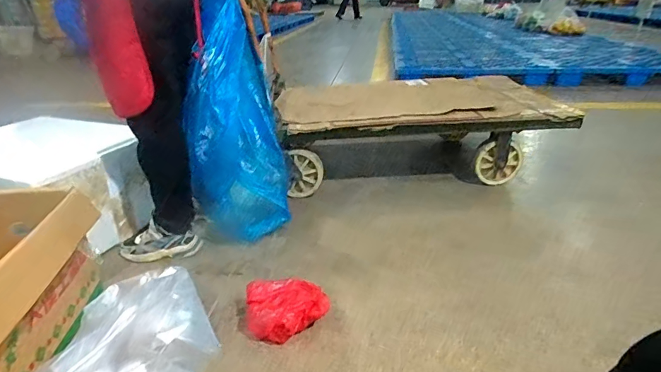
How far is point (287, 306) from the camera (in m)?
0.939
